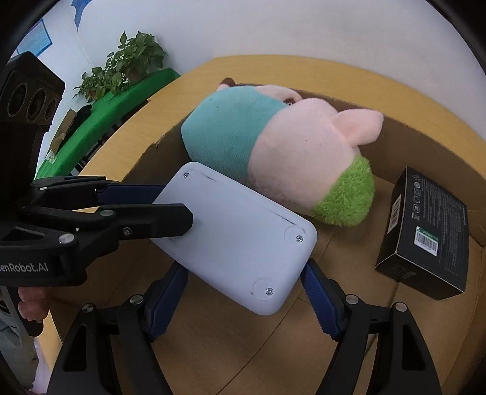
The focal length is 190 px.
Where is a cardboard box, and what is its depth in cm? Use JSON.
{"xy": [215, 347], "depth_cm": 12.3}
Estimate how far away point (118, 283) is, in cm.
16.8
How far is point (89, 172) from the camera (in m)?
0.335
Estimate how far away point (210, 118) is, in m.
0.130
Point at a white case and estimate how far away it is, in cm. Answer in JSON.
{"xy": [245, 244], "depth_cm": 10.0}
